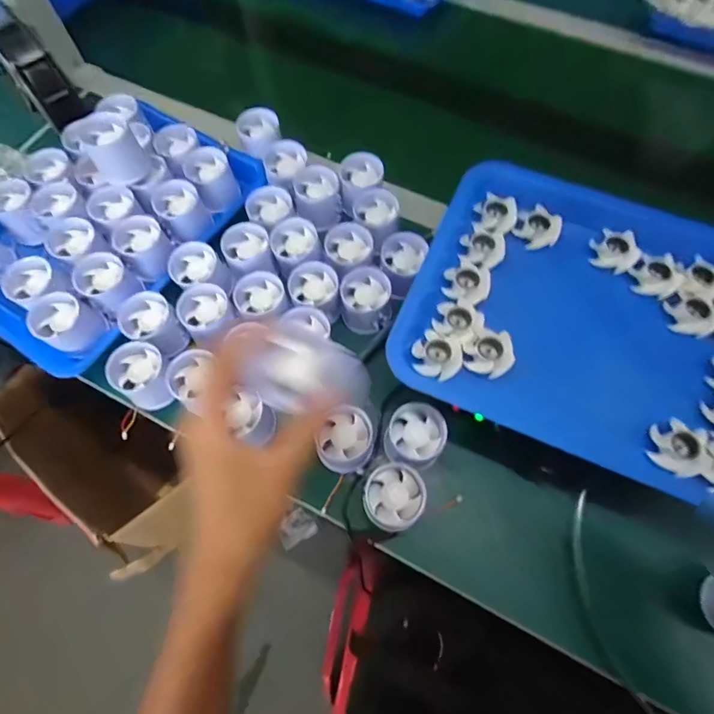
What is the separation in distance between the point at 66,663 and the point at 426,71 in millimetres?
2333

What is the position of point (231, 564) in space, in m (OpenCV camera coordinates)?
(-0.072, 0.120, 0.248)

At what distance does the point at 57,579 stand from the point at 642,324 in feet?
7.331

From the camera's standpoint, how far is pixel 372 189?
493mm

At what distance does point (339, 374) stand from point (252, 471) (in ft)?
0.687

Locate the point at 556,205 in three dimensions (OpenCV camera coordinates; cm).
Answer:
(20.0, -15.2, 43.1)

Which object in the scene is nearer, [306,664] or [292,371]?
[292,371]

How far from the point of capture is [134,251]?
472 millimetres

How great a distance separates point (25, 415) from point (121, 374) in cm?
60.0

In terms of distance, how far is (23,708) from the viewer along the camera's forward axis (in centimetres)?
155.3

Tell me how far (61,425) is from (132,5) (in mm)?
895

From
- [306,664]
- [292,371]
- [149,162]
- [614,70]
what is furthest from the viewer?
[306,664]

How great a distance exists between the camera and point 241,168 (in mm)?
540

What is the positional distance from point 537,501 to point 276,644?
90.2cm

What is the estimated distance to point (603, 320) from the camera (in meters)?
0.427

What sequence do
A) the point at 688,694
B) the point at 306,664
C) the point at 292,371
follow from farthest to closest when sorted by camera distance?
the point at 306,664
the point at 688,694
the point at 292,371

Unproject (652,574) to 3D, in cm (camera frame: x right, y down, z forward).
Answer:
(26.4, 19.4, 38.4)

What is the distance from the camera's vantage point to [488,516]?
0.406 metres

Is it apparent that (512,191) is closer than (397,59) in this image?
Yes

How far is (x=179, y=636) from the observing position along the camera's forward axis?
258 mm

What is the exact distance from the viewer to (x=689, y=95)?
2.271ft

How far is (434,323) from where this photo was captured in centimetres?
39.9
